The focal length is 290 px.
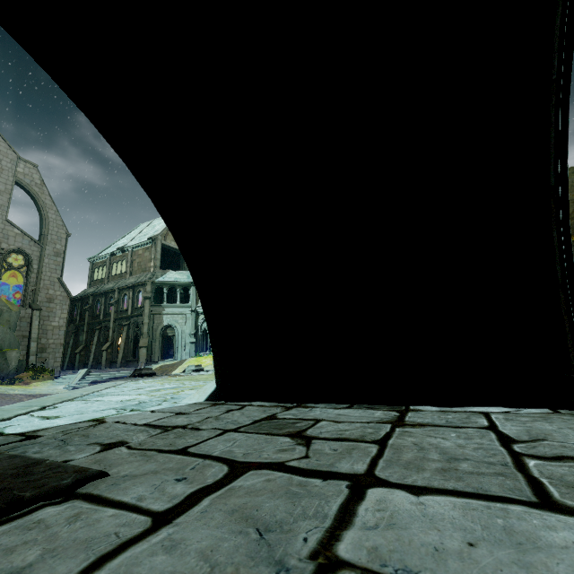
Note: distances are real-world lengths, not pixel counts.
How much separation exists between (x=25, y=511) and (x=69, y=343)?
141ft

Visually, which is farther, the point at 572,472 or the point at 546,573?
the point at 572,472

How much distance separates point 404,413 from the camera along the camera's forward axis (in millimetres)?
2527

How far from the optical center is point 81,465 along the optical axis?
1.58m

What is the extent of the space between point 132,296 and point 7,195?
1370 centimetres

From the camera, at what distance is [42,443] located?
2109 mm

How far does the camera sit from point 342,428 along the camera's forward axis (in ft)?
6.97

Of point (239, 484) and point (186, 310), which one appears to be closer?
point (239, 484)

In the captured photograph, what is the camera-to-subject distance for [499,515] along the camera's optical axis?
91 cm

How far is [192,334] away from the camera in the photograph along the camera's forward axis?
3083cm

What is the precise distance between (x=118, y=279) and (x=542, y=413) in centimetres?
4081

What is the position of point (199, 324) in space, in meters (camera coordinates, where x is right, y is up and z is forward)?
(-9.63, -4.10, 31.59)

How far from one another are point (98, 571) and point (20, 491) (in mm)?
767

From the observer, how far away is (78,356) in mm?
33250

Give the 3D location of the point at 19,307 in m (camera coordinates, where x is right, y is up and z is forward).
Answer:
(-23.29, -1.76, 24.97)

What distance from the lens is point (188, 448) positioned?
5.86ft

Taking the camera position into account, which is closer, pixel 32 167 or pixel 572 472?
pixel 572 472

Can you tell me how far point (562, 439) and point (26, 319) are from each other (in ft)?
112

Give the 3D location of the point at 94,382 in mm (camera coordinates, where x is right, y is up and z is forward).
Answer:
(-13532, -6719, 20188)

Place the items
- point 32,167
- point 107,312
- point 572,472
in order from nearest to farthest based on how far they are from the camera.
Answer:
point 572,472, point 32,167, point 107,312

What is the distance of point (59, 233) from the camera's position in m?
29.1

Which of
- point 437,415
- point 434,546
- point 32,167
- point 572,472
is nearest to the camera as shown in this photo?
point 434,546

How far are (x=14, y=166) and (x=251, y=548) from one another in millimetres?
38051
